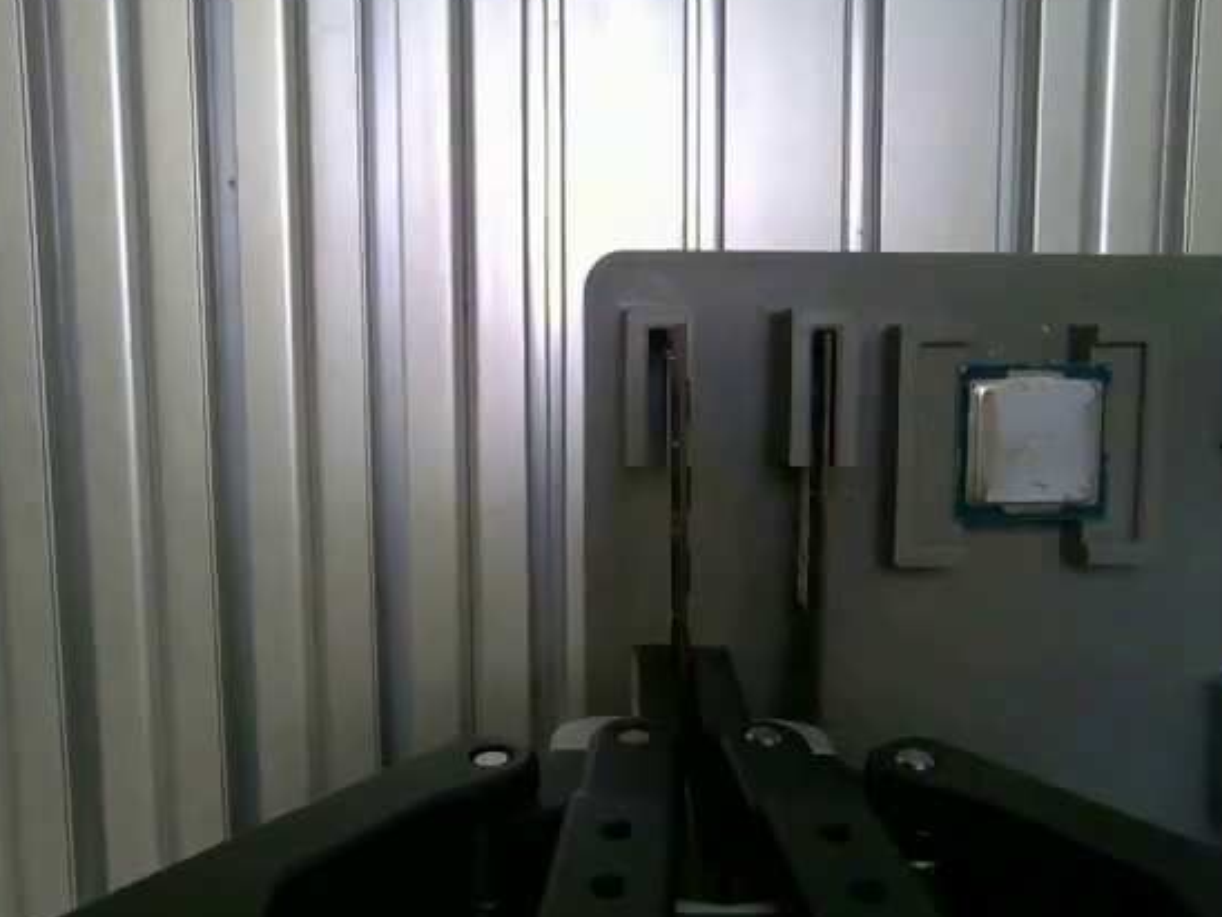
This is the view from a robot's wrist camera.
(1) In a left-right mirrored copy of this photo, which side shows the grey plastic holder plate at (1062, 652), left or right?
Solution: Left.
(2) Someone facing the camera is told to glance toward the grey plastic holder plate at (1062, 652). With 12 o'clock straight ahead, should they glance nearer 9 o'clock or 3 o'clock?
Solution: 9 o'clock.
